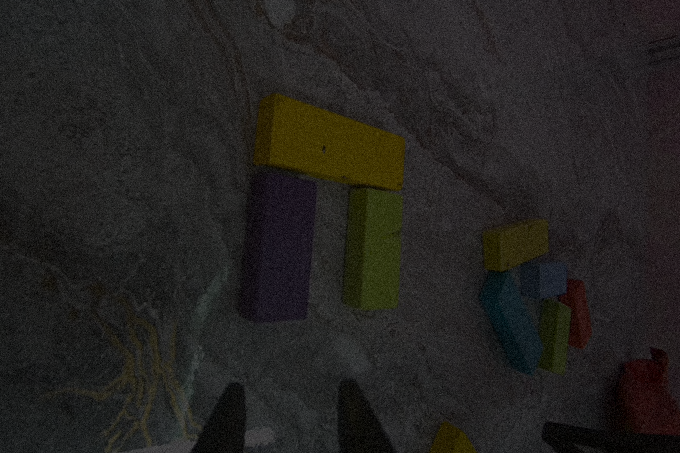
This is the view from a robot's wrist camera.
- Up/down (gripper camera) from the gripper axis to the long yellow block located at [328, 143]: Up
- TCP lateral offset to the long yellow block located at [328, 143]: 0.7 in to the right
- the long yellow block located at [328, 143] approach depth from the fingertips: 4.1 in
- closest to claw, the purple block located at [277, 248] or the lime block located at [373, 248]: The purple block
